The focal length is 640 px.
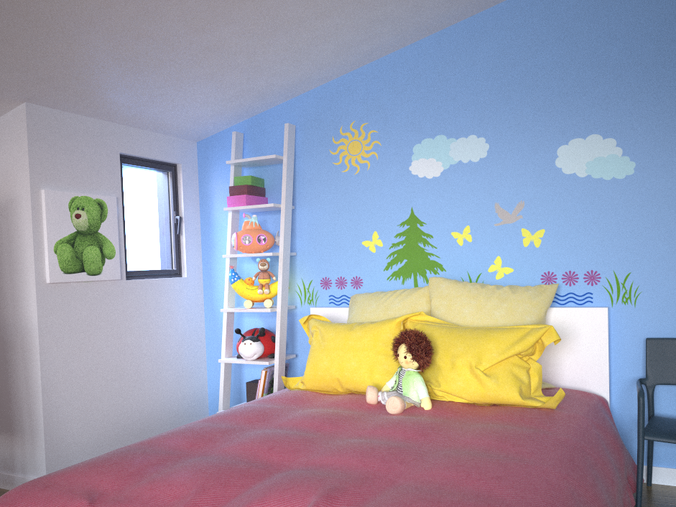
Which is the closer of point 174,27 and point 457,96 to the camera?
point 174,27

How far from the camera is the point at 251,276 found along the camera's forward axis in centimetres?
386

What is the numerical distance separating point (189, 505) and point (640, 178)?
7.83 feet

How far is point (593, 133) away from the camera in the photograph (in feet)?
9.78

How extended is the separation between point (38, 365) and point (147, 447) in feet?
3.82

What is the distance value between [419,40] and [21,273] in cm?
229

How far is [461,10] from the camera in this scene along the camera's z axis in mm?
3153

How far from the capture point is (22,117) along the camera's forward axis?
297 cm

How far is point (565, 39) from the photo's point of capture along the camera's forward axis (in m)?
3.04

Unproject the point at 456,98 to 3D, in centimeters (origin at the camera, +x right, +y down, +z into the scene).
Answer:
(60, -78, 328)

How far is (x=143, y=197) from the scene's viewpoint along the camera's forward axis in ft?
12.1

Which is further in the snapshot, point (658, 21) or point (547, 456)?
point (658, 21)

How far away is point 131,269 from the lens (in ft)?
11.7

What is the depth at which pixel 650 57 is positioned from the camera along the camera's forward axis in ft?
9.44

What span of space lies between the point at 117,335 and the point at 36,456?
715 millimetres

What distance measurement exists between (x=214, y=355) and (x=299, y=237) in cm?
97

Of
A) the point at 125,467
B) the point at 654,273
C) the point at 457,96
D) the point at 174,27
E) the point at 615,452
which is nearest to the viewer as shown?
the point at 125,467

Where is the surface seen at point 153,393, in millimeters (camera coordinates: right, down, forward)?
(-1054, 797, 3582)

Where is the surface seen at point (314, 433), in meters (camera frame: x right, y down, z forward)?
(-0.08, 0.63, 2.18)

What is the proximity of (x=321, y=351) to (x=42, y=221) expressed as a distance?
145 cm

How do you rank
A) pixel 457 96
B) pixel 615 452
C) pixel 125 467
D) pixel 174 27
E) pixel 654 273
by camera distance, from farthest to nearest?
1. pixel 457 96
2. pixel 654 273
3. pixel 174 27
4. pixel 615 452
5. pixel 125 467

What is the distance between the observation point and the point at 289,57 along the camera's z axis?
319 cm
